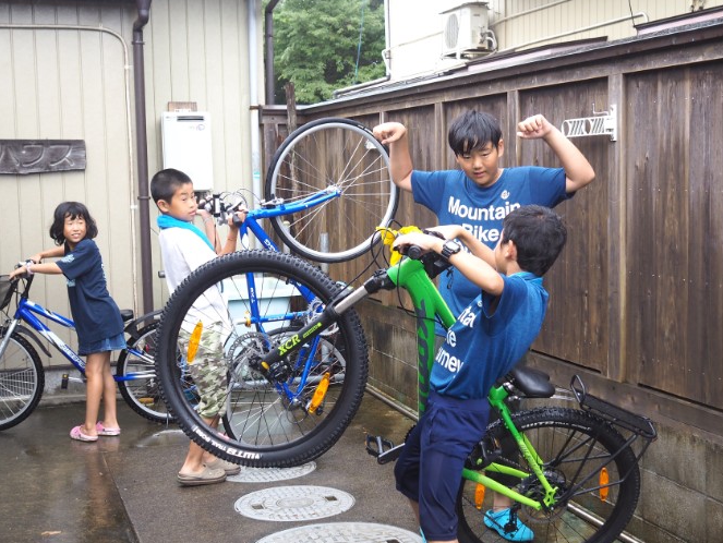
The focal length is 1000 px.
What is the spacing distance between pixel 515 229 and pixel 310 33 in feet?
105

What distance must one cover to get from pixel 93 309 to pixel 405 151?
127 inches

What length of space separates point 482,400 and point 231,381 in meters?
1.34

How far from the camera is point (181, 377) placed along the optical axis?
4405 millimetres

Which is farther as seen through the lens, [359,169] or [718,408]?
[359,169]

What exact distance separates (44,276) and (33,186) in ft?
2.44

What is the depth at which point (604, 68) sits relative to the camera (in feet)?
16.3

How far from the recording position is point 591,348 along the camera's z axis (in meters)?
5.25

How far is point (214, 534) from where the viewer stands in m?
5.07

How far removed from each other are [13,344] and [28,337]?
87 centimetres

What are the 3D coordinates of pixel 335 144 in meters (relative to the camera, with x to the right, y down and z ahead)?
(-0.21, -1.06, 8.47)

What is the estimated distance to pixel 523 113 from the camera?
5756 millimetres

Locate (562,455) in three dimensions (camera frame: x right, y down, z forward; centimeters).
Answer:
(88, 80, 433)

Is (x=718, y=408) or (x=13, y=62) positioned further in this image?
(x=13, y=62)

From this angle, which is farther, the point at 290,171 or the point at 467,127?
the point at 290,171

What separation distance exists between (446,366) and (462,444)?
30cm

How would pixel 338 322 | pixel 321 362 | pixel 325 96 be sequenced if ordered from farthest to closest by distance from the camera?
1. pixel 325 96
2. pixel 321 362
3. pixel 338 322

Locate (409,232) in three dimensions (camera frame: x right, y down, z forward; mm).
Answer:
(172, -138, 3574)

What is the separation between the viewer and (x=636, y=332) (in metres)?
4.86

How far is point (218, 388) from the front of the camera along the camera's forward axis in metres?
5.33

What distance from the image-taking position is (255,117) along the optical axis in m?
9.35

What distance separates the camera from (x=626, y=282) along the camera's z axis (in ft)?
16.1

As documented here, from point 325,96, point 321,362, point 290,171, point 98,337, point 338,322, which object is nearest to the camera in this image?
point 338,322
